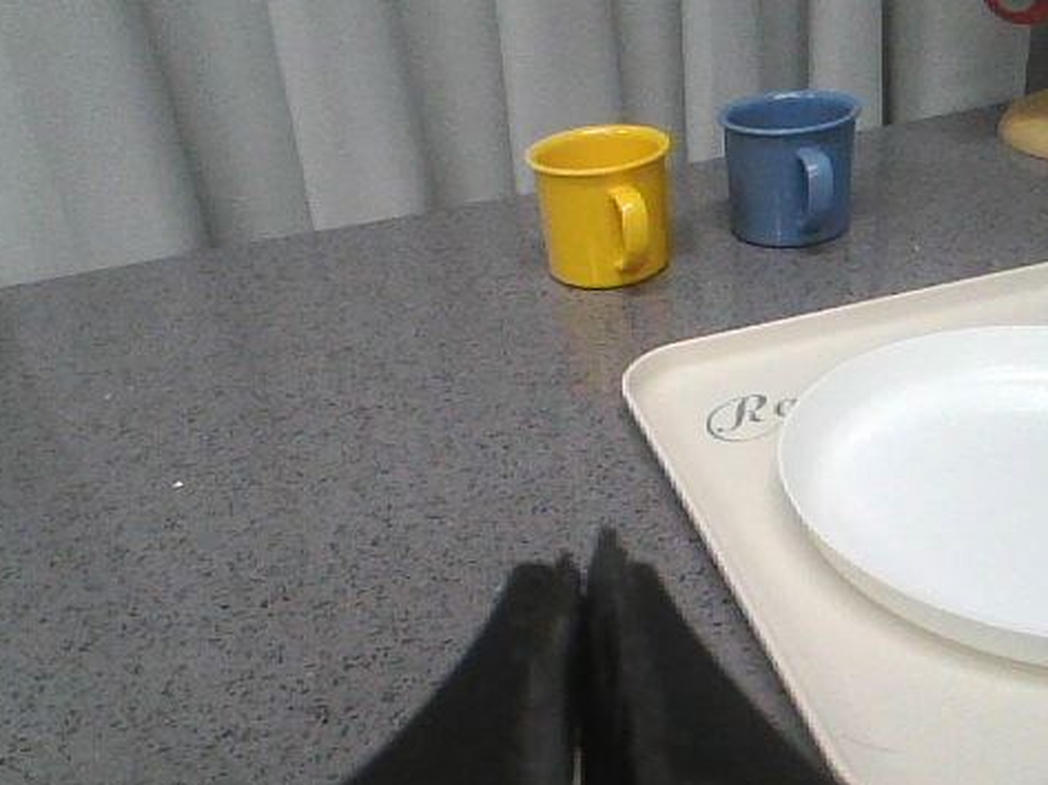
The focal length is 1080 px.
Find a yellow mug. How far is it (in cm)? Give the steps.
Position in the image: (603, 209)
Edge pixels: (541, 206), (668, 206)
Size in the image = 668 - 541 = 127 px
True size ≈ 6.8 cm
Distance from the camera = focal length × true size / size in the image = 1080 × 6.8 / 127 = 57.8 cm
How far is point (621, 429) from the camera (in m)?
0.462
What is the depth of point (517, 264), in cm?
63.7
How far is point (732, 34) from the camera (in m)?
0.728
